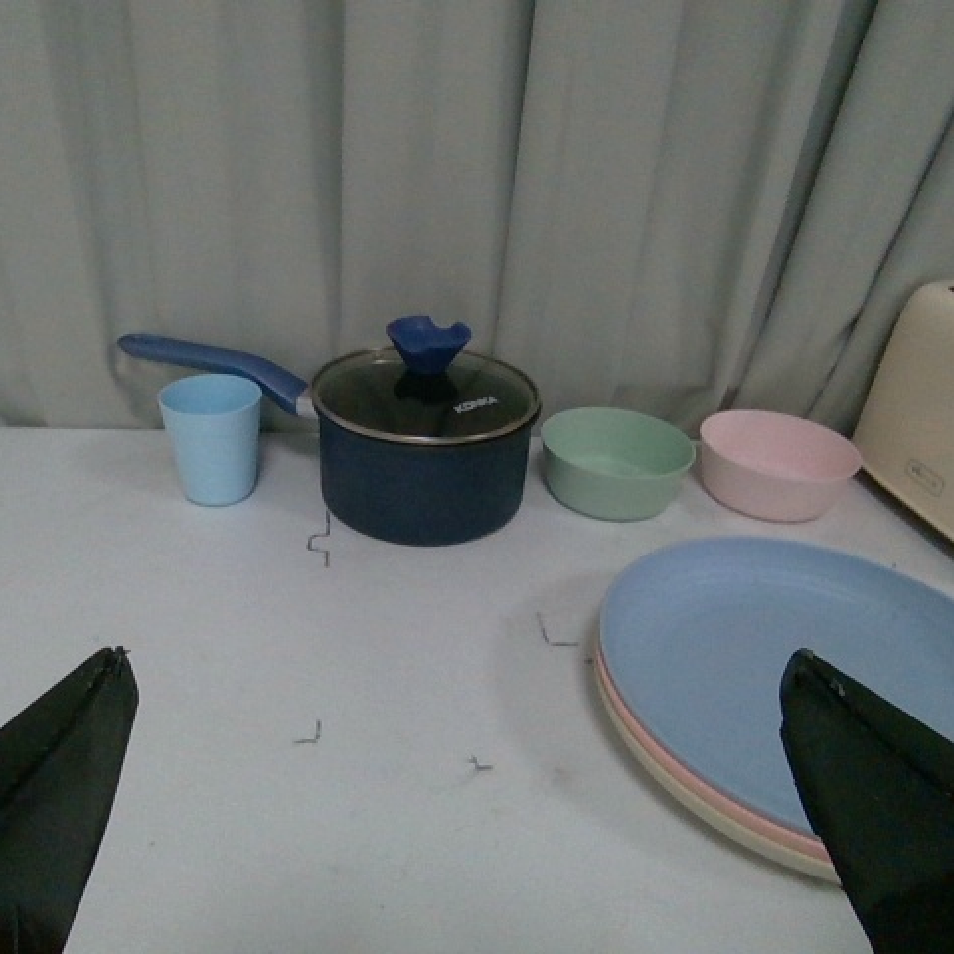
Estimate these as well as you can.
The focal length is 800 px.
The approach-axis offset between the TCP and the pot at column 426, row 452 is 386mm.
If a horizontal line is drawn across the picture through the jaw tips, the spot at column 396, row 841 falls below it.
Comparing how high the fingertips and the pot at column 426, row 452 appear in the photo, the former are lower.
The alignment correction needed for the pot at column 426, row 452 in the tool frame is 29mm to the right and 170mm down.
